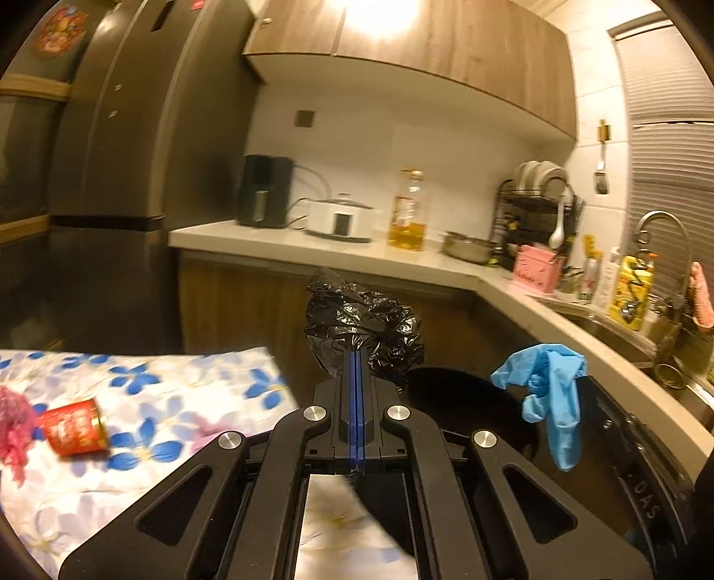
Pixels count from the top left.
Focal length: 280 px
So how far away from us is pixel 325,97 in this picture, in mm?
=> It's 1100 mm away.
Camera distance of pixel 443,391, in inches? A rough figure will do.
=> 16 in.
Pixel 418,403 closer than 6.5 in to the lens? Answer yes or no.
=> No.
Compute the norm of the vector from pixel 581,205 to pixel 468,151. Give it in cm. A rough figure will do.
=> Roughly 63 cm.
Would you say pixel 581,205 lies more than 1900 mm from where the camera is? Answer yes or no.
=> No.
